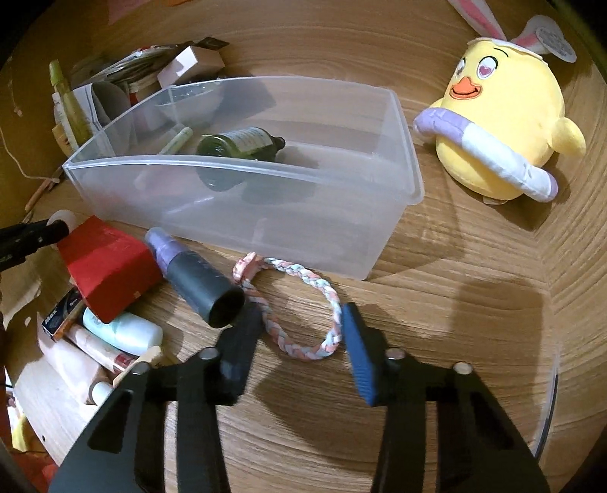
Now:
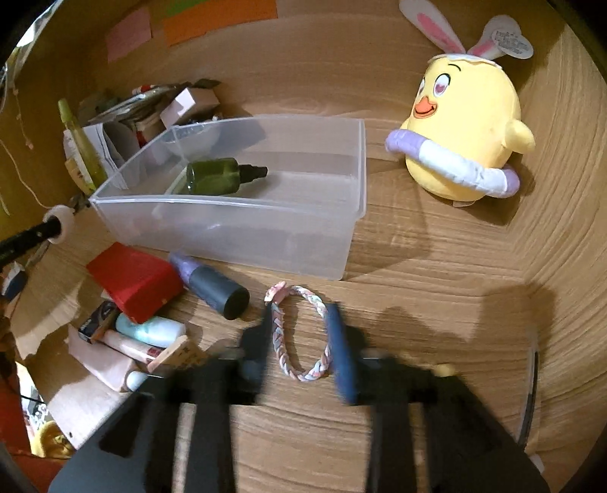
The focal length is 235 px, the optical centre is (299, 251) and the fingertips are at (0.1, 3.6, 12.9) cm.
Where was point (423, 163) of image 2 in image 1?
[466, 148]
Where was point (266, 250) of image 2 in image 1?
[268, 233]
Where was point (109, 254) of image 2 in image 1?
[80, 231]
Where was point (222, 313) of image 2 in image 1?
[207, 319]
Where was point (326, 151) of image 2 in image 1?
[348, 124]
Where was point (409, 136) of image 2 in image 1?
[449, 116]
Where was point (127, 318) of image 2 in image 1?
[93, 313]
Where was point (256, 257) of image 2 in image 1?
[255, 243]
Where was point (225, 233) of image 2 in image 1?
[219, 208]
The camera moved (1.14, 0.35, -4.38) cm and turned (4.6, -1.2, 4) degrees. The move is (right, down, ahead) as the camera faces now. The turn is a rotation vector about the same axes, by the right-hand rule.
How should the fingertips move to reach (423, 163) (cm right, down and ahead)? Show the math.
Same point in image 1: (466, 148)
Lens distortion: too large to triangulate
Depth by eye ~ 17.8 cm
Right of the camera ~ 11.2 cm
Down from the camera ~ -7.9 cm
Offset = (right, down, depth) - fingertips = (11.2, -7.9, 17.8) - (0.1, 3.6, 12.9) = (11.1, -11.5, 4.9) cm
If I closed now, would that point be between the fingertips? no
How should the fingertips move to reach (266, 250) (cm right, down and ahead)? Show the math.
Same point in image 1: (268, 233)
Lens distortion: small
With the camera's turn undone = (268, 233) rotated by (-4.6, 1.2, -4) degrees = (273, 254)
Parallax in x = 273 - 266 = 7 px, too small to triangulate
Depth by eye ~ 17.2 cm
Right of the camera = (x - centre x) * depth / focal length = (266 - 299) * 17.2 / 235 = -2.4 cm
Down from the camera = (y - centre y) * depth / focal length = (250 - 251) * 17.2 / 235 = -0.1 cm
Offset = (right, down, depth) - fingertips = (-2.4, -0.1, 17.2) - (0.1, 3.6, 12.9) = (-2.5, -3.7, 4.3) cm
If I closed now, would that point be between the fingertips? no
